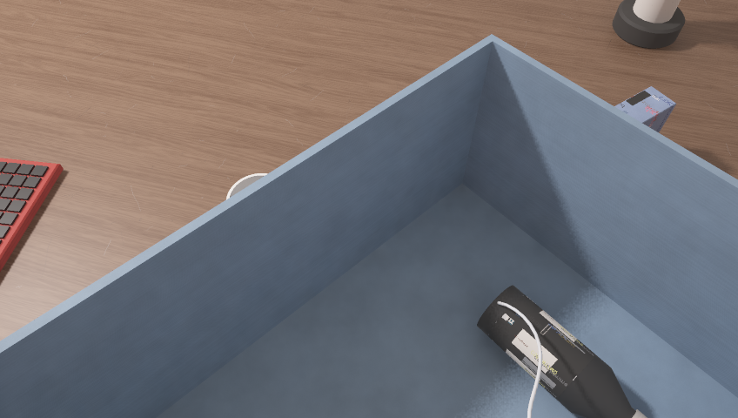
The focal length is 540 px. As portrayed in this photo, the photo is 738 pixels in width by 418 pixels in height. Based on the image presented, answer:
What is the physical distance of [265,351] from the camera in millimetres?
561

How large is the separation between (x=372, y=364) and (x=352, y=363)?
2.1 cm

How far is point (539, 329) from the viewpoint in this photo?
0.513m

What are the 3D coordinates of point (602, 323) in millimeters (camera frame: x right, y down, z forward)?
(251, 123, 578)

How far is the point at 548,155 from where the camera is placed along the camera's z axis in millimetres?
546

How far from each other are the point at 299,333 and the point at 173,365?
0.135 metres

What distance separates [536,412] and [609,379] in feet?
0.258

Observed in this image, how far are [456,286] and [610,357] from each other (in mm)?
172

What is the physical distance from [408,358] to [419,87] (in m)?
0.273

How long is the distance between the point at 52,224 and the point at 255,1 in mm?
512

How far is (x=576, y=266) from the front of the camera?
2.000 feet

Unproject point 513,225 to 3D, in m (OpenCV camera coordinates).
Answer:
(0.176, 0.020, 0.654)

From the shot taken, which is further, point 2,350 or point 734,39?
point 734,39

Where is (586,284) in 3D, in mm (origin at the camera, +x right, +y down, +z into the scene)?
(245, 85, 606)

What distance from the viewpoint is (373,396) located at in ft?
1.747

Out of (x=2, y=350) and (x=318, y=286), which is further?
(x=318, y=286)

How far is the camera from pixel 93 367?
408mm

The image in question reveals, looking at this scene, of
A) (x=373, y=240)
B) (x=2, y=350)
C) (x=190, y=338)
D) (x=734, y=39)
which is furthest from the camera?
(x=734, y=39)

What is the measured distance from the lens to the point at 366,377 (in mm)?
544

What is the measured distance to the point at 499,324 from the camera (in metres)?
0.527

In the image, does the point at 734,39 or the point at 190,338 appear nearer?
the point at 190,338

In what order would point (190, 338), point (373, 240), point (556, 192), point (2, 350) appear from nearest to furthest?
1. point (2, 350)
2. point (190, 338)
3. point (556, 192)
4. point (373, 240)

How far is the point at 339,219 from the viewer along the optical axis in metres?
0.528
